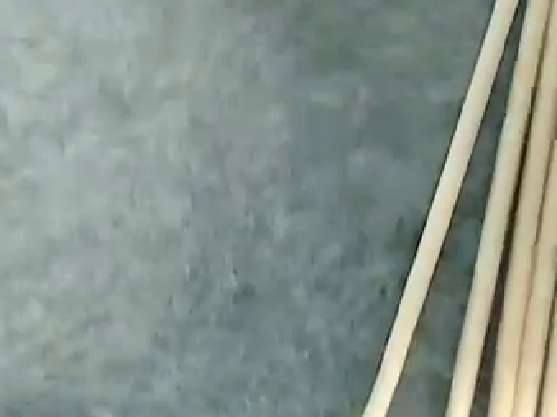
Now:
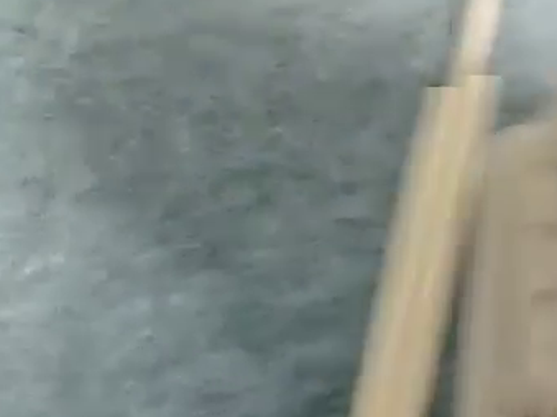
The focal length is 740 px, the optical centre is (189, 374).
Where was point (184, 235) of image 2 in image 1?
[319, 46]
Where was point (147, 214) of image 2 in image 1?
[279, 28]
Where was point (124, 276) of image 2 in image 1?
[256, 91]
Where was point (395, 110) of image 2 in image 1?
out of view
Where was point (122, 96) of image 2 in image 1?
out of view
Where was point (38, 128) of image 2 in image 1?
out of view
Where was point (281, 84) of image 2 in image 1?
out of view
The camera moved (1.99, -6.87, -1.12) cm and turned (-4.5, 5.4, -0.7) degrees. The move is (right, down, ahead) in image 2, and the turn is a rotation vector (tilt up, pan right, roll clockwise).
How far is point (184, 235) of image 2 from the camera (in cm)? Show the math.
Same point in image 1: (319, 46)
Lens distortion: small
Corrected for the turn = (319, 46) rotated by (4.5, -5.4, 0.7) degrees = (256, -20)
Shift in y = -20 - 235 = -255 px
Pixels from centre = -20 - 374 = -394 px
Depth = (focal length × move down - pixels from centre × move ahead) / shift = (740 × (-6.87) - (-394) × (-1.12)) / (-255) = (-5083.8 - 441.28) / (-255) = -5525.08 / (-255) = 21.7 cm
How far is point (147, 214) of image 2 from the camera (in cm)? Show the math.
Same point in image 1: (279, 28)
Lens distortion: small
Corrected for the turn = (279, 28) rotated by (4.5, -5.4, 0.7) degrees = (216, -42)
Shift in y = -42 - 214 = -256 px
Pixels from centre = -42 - 374 = -416 px
Depth = (focal length × move down - pixels from centre × move ahead) / shift = (740 × (-6.87) - (-416) × (-1.12)) / (-256) = (-5083.8 - 465.92) / (-256) = -5549.72 / (-256) = 21.7 cm
